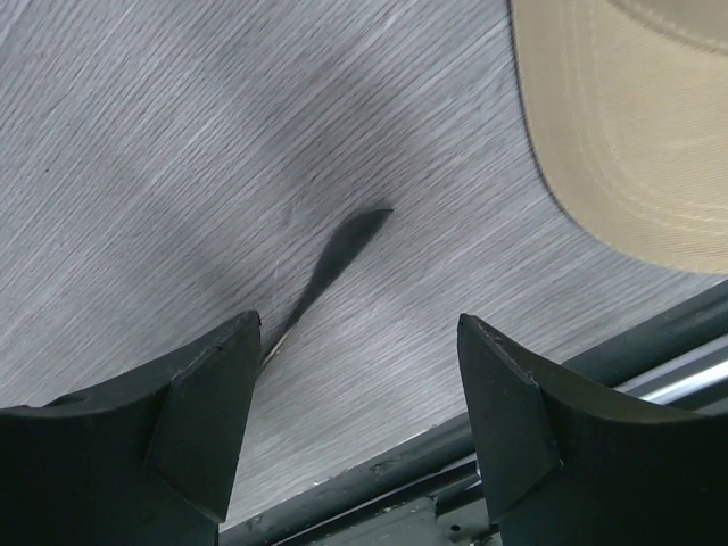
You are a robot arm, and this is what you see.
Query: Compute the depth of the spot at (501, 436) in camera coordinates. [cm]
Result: around 10.2 cm
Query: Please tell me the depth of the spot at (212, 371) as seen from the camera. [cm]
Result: around 10.3 cm
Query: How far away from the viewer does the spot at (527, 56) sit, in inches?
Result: around 6.7 in
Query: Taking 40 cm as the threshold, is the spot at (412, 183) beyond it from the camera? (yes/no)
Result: no
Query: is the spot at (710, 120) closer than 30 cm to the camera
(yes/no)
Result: yes
